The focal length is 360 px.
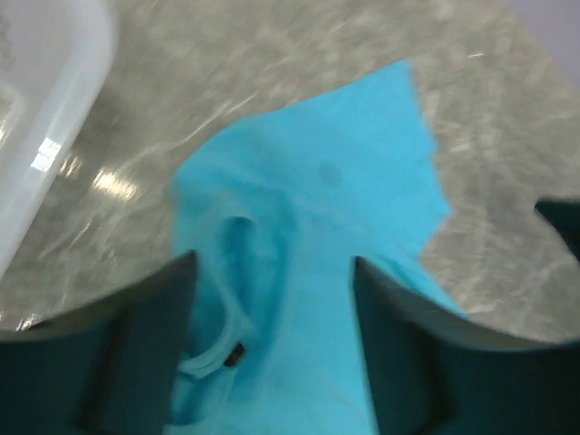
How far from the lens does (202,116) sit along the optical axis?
26.1 cm

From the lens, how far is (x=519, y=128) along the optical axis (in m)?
0.443

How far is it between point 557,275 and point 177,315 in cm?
54.0

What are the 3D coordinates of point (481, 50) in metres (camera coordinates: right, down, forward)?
(0.221, -0.193, 0.410)

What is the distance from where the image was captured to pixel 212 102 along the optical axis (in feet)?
0.867

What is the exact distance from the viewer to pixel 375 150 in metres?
0.332

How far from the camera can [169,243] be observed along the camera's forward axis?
248mm

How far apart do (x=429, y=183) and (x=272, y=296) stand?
0.667 feet

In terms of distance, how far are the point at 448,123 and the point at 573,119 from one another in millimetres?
263

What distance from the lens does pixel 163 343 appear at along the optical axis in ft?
0.356

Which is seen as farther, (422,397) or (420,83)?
(420,83)

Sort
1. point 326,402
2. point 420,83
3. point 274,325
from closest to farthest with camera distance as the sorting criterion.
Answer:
point 274,325 < point 326,402 < point 420,83

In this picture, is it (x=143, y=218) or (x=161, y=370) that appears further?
(x=143, y=218)

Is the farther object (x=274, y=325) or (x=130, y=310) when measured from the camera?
(x=274, y=325)

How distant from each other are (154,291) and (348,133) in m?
0.255

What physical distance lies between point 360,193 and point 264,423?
0.678ft

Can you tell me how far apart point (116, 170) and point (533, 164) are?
0.485 metres

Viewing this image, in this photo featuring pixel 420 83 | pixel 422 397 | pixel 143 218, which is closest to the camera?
pixel 422 397

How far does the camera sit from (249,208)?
0.273 m

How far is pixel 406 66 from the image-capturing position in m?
0.354

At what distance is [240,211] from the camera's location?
270 millimetres

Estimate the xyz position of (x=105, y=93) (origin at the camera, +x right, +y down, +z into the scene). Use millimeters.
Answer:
(-121, -81, 231)

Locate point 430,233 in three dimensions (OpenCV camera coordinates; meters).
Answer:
(0.144, 0.016, 0.364)
